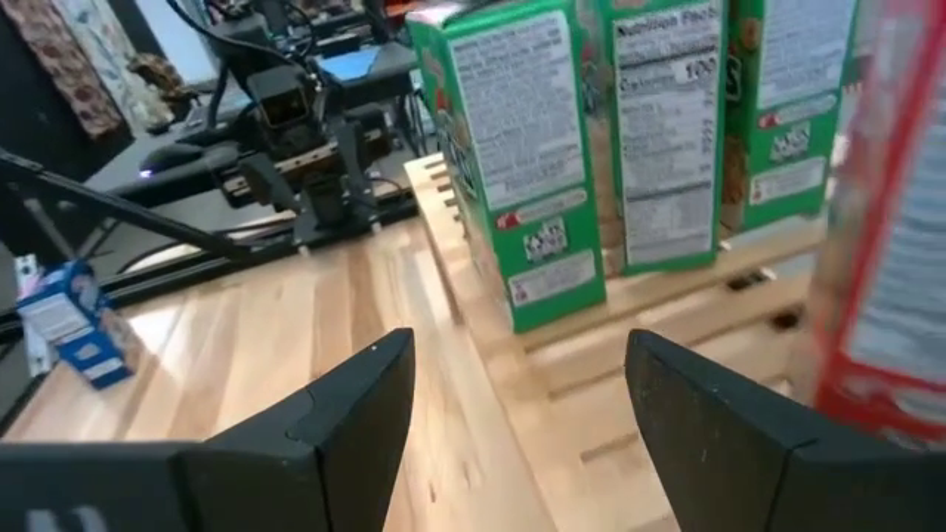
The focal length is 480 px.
Q: In end-effector terms, how much left/right and up/down until the tool tip points at the green cereal box located at (497, 49)?
A: Just 5 mm to the left and 67 mm up.
Q: How far should the end effector advance along its axis to be level with the green cereal box located at (497, 49)?
A: About 58 mm.
